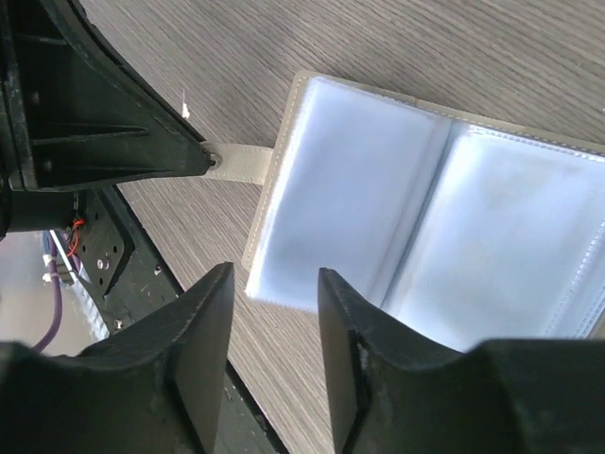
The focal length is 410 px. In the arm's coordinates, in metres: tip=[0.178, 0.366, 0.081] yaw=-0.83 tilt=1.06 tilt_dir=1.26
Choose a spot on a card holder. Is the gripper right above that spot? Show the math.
Card holder: at (482, 224)
Spot straight below the gripper: (363, 261)
Gap right in the picture ≈ 0.056 m
Gap up in the picture ≈ 0.019 m
Picture right, in the arm's axes = (cos(yaw), sin(yaw)) = (cos(-0.83), sin(-0.83)) = (0.675, -0.738)
Picture up, in the arm's axes = (-sin(yaw), cos(yaw)) = (0.738, 0.675)
Move = gap right · picture right + gap up · picture up = 0.056 · (0.675, -0.738) + 0.019 · (0.738, 0.675) = (0.052, -0.029) m
Target = tip + move = (0.178, 0.366) + (0.052, -0.029) = (0.230, 0.337) m
Distance to move = √(0.052² + (-0.029)²) = 0.060 m
Lined up (within 0.02 m)? 0.060 ≥ 0.02, so no
